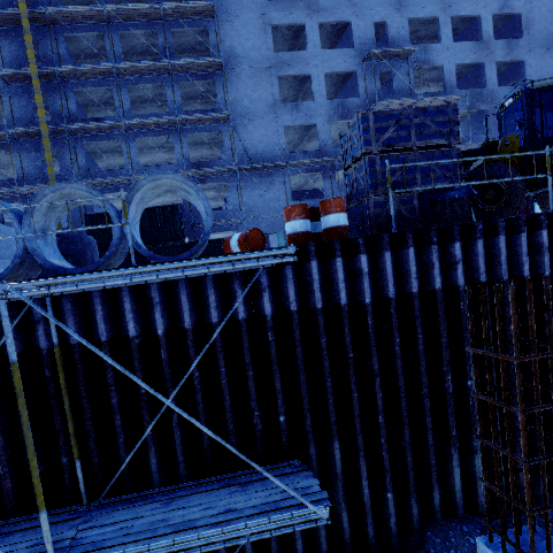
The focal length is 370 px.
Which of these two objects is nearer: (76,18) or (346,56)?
(76,18)

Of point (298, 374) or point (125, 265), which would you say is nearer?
point (298, 374)

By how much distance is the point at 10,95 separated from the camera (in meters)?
27.4

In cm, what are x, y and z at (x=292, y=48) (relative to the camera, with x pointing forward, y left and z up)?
(3669, -128, 2090)

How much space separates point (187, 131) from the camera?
30.2 meters

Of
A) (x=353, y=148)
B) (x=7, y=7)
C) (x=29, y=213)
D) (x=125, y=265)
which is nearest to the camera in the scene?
(x=29, y=213)

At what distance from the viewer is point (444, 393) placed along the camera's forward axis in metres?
7.65

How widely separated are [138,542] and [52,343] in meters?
3.54

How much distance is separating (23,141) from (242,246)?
28446 millimetres

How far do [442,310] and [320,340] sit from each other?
2.60 m

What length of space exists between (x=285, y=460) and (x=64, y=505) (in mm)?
4154

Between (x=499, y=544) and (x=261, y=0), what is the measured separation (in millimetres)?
37761

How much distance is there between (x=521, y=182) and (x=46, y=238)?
1293cm

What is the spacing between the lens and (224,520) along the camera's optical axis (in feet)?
17.3

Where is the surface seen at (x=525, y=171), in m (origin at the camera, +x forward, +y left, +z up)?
(12.04, -7.41, 3.04)

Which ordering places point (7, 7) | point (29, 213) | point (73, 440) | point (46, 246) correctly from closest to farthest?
point (73, 440), point (29, 213), point (46, 246), point (7, 7)

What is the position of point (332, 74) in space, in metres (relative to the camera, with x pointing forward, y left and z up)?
(34.37, -4.70, 17.34)

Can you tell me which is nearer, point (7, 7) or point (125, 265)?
point (125, 265)

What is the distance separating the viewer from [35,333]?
605 centimetres

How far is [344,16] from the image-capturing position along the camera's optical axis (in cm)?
3340

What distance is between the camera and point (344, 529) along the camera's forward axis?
23.2 feet

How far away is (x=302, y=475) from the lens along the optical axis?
640cm

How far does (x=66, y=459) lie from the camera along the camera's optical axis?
19.6ft
